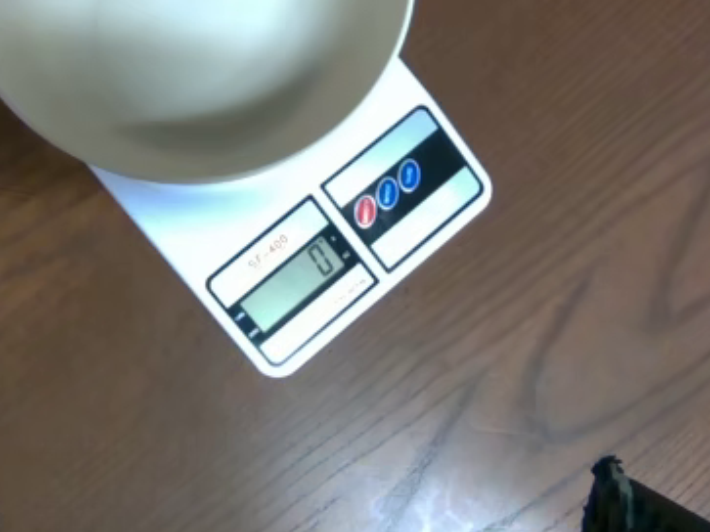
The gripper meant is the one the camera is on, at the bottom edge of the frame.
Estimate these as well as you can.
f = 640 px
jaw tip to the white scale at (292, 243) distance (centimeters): 22
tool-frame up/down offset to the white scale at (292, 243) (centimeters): 5 down
